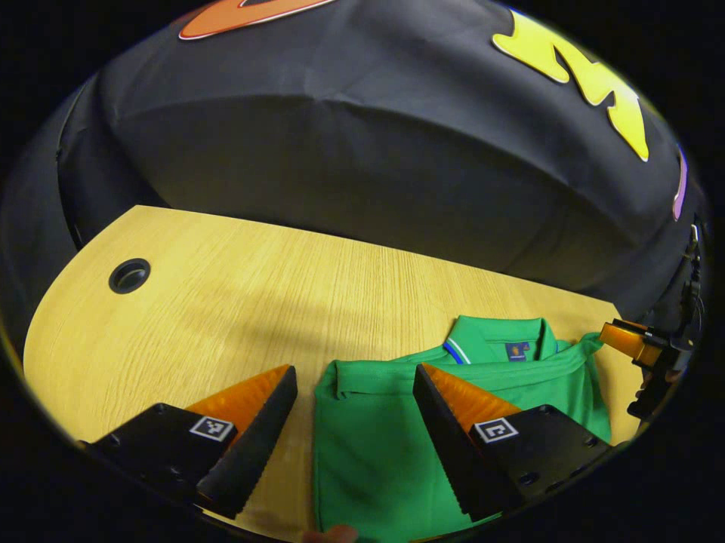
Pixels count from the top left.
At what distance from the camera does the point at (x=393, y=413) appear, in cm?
13.7 cm

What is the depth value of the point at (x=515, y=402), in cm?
14.8 cm

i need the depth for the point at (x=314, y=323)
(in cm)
18.3 cm

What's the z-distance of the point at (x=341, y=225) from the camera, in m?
0.273 m

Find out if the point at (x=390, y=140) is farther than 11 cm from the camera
yes

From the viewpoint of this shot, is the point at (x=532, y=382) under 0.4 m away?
yes

